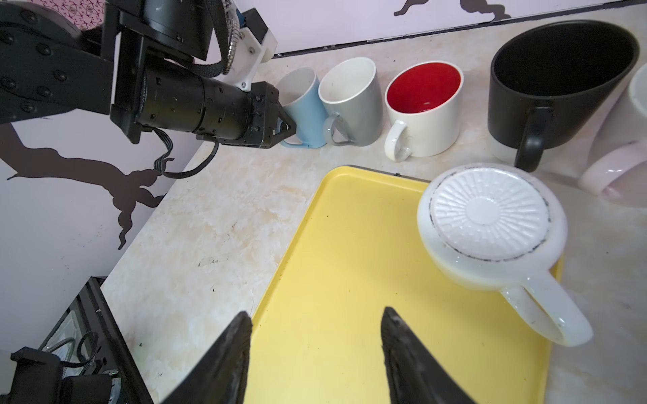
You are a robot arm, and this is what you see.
Identify whichever of the surface at (481, 48) and the surface at (481, 310) lies farther from the camera. The surface at (481, 48).
Tell me which of the surface at (534, 40) and the surface at (305, 141) sits nearer to the lens. The surface at (534, 40).
The surface at (305, 141) to the surface at (459, 203), how far, in centimeters? 26.6 cm.
Tell me the distance from the viewpoint to the surface at (459, 203). Use centimeters. 18.2 cm.
How far into the scene is the surface at (537, 78), counting from the camera, in centimeters? 23.4 cm.
Work out how far the surface at (518, 192) is from the camera's viewpoint. Use centimeters. 16.7 cm.
